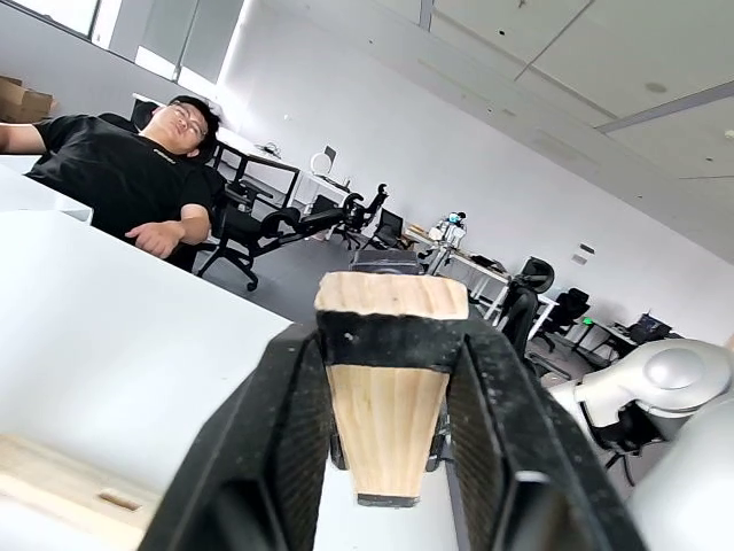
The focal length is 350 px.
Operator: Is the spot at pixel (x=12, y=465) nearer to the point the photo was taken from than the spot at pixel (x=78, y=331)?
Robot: Yep.
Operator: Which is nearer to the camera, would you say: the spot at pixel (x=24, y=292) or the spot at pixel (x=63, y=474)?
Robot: The spot at pixel (x=63, y=474).
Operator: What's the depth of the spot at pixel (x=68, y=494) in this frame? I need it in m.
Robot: About 0.252 m.
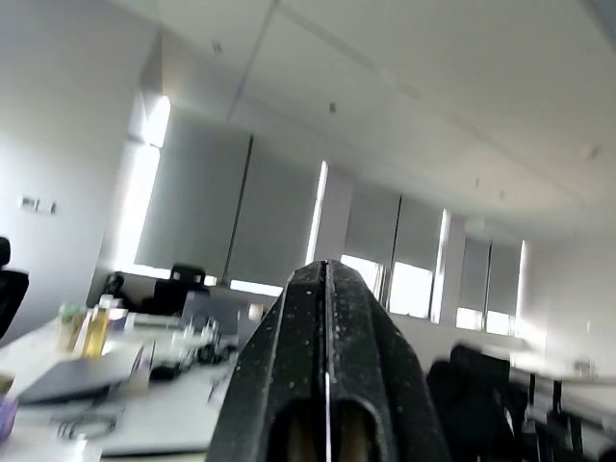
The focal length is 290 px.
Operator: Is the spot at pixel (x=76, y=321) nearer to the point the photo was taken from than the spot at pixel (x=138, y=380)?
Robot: Nope.
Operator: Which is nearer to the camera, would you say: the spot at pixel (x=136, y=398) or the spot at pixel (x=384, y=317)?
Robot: The spot at pixel (x=384, y=317).
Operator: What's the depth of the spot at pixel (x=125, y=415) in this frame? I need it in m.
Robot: About 0.669 m.
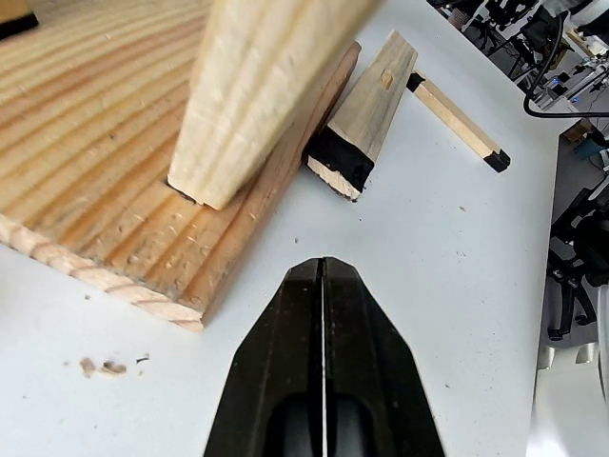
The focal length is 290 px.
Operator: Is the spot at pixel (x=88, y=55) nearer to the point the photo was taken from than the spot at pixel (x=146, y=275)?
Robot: Nope.
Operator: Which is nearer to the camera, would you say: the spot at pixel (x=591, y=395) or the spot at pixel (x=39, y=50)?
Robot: The spot at pixel (x=39, y=50).
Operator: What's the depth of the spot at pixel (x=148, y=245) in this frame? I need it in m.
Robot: About 0.099 m.
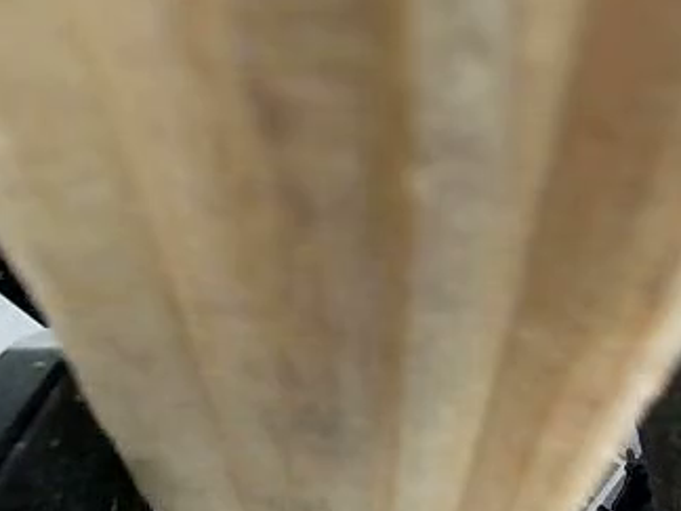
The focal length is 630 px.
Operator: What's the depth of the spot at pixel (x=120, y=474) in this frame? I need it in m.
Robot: About 0.070 m.
